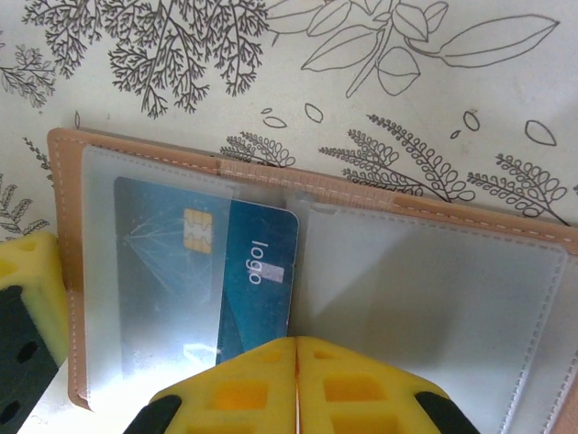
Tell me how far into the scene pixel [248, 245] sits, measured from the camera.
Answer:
95 millimetres
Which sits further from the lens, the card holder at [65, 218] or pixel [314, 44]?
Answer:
the card holder at [65, 218]
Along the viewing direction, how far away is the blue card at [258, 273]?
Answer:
96 millimetres
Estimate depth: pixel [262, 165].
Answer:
92 millimetres
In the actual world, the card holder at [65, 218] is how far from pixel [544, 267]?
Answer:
134 millimetres
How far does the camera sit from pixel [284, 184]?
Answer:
91 millimetres
